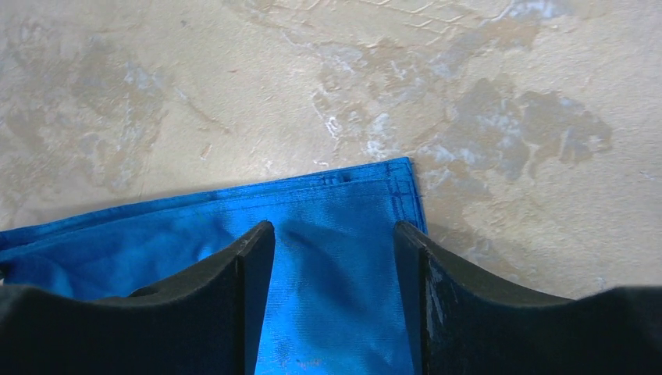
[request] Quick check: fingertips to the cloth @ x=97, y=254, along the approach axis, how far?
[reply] Close to 16 mm.
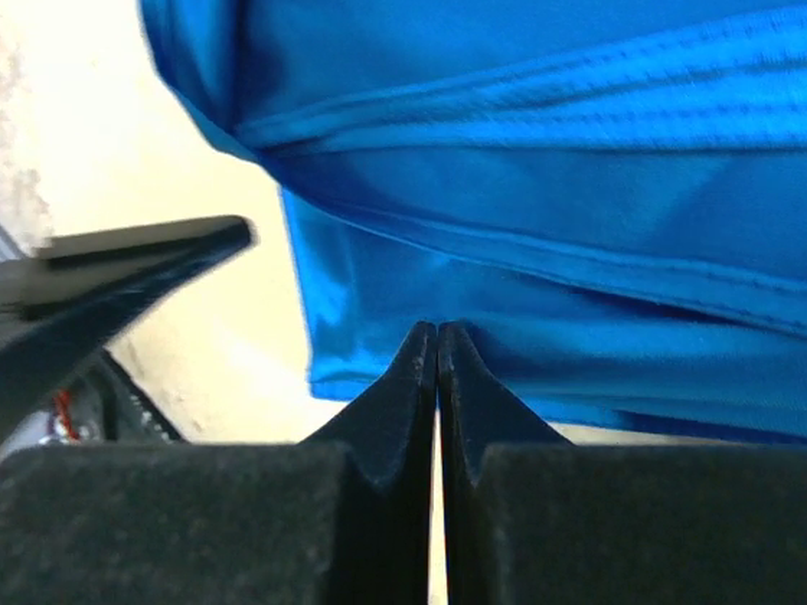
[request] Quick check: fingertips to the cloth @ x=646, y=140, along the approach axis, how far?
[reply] Close to 13 mm.
